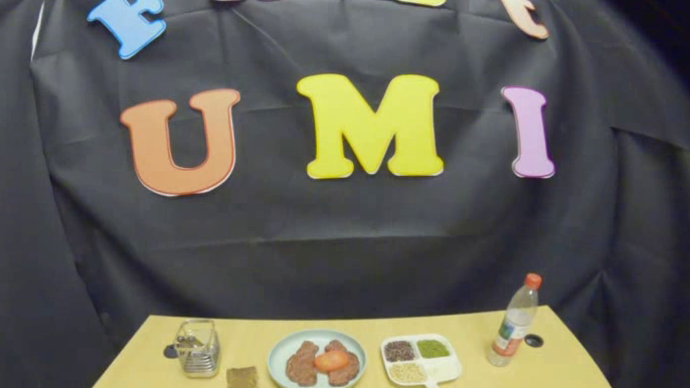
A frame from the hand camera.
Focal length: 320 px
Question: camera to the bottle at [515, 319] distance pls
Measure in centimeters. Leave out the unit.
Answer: 54.8

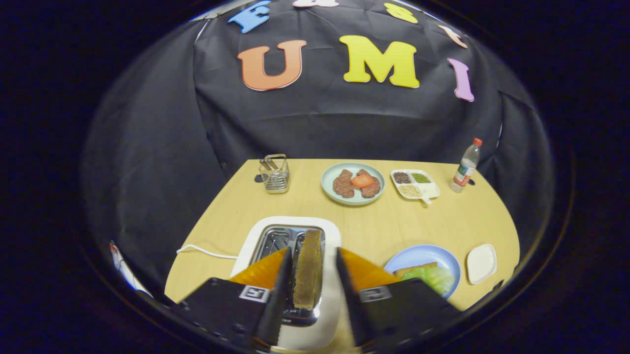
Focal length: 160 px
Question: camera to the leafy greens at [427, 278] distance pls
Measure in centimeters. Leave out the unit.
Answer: 19.6

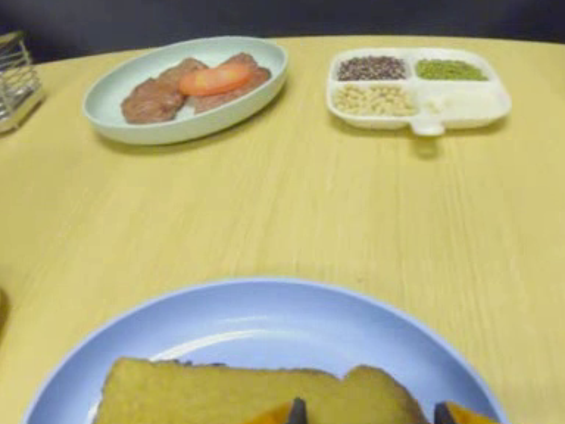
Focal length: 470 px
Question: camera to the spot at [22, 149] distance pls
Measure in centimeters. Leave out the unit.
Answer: 44.4

